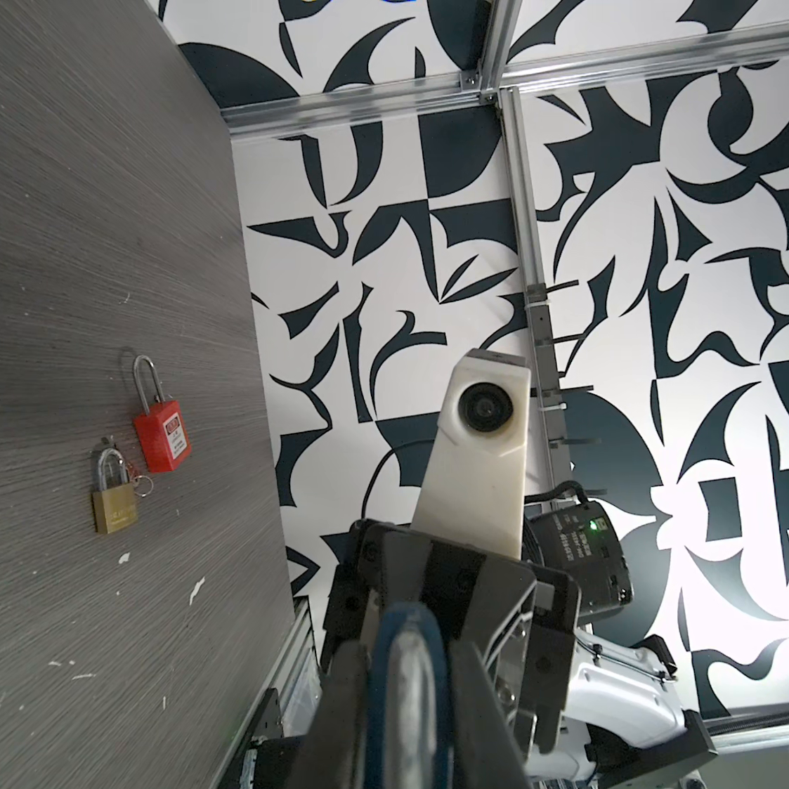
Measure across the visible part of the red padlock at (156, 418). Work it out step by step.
Real size ≈ 9.5 cm
Endpoints: (138, 355), (172, 469)
Apparent size = √((172 − 138)² + (469 − 355)²) = 119 px
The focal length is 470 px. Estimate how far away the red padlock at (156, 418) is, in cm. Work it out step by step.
Depth = focal length × real size ÷ apparent size = 470 × 9.5 ÷ 119 = 37.5 cm
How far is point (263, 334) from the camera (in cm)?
78.2
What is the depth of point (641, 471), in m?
0.774
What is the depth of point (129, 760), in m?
0.317
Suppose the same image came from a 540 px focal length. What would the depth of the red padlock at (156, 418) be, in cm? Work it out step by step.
Depth = focal length × real size ÷ apparent size = 540 × 9.5 ÷ 119 = 43.1 cm
